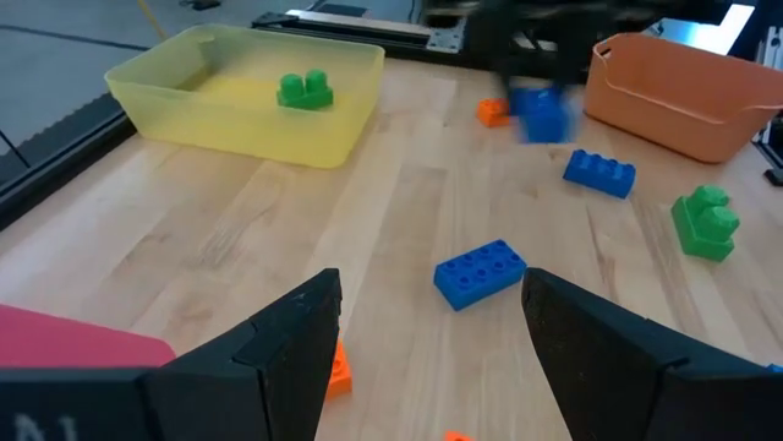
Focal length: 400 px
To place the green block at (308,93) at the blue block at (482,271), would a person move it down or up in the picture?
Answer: Down
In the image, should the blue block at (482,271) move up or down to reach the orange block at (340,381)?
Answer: Down
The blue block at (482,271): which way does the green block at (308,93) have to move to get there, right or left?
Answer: Right
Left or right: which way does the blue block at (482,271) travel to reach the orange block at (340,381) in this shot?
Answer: Left
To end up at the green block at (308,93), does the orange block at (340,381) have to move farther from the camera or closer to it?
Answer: Farther
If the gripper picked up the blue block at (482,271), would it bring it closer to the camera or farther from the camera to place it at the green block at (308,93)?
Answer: Farther
